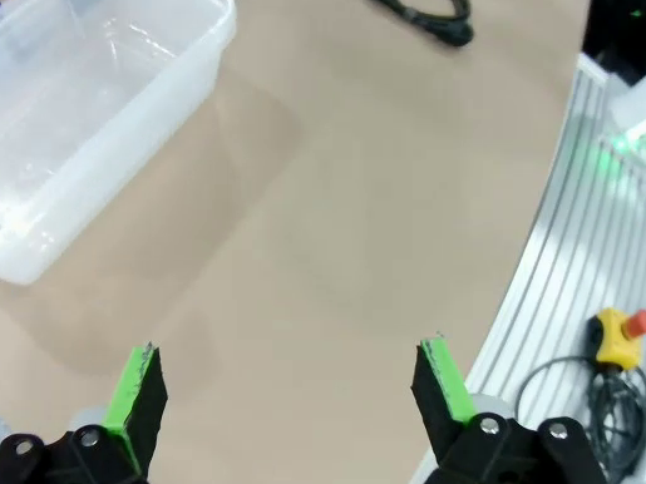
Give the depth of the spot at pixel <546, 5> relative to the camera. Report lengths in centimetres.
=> 67.3
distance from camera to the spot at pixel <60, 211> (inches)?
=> 11.8
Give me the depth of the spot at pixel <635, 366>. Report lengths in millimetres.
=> 559
